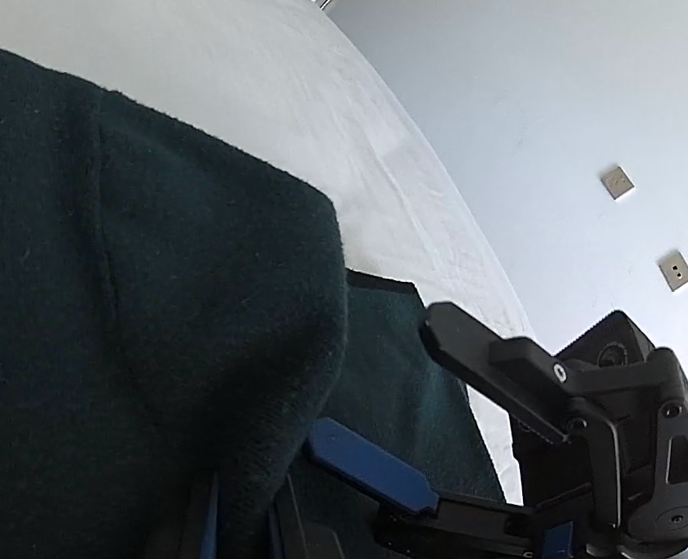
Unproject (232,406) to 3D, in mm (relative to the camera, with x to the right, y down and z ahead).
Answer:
(-28, 32, 116)

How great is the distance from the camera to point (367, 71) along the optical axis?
3.064ft

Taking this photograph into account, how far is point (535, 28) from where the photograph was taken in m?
1.59

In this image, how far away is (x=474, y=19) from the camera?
1782mm

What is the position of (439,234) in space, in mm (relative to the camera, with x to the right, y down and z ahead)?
(119, -57, 579)

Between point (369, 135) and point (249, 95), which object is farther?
point (369, 135)

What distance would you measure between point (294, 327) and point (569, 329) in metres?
1.40

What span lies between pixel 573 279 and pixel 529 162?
0.43 m

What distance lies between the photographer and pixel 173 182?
0.14 meters

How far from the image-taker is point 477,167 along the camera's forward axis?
5.397ft

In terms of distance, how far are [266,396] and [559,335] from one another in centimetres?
141.2

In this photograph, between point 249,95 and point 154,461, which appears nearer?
point 154,461

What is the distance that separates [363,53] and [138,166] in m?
2.30

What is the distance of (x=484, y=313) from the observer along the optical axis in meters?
0.54

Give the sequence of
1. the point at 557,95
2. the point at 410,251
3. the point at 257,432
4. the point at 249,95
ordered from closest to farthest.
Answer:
the point at 257,432
the point at 249,95
the point at 410,251
the point at 557,95

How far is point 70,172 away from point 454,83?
1910mm

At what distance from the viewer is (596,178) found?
53.86 inches

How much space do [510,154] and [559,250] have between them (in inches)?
15.31

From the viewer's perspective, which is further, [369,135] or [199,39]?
[369,135]

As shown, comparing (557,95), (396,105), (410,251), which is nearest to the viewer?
(410,251)

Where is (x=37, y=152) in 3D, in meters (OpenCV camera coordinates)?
(-0.087, -0.042, 0.117)

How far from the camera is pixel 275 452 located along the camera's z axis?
0.357ft

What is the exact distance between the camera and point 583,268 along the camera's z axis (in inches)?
53.03
